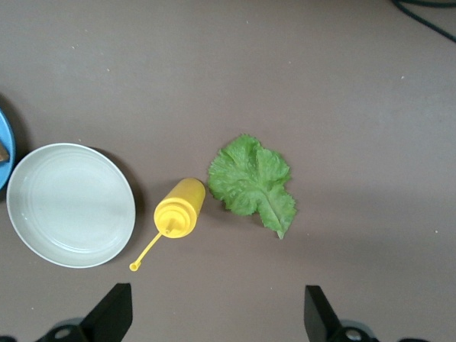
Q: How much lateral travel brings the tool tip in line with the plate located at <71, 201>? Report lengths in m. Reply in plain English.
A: The TCP must translate sideways to align with the plate located at <71, 201>, by 0.255 m left.
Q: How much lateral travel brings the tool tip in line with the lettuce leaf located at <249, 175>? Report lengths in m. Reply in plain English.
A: The TCP must translate sideways to align with the lettuce leaf located at <249, 175>, by 0.027 m right.
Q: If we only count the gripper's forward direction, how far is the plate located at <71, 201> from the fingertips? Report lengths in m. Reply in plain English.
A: For the fingertips to be even with the plate located at <71, 201>, the arm must advance 0.308 m.
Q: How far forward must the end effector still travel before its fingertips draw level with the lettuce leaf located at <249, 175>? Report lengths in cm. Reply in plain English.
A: Counting only the direction the gripper points, the lettuce leaf located at <249, 175> is ahead of the jaw tips by 29.1 cm.
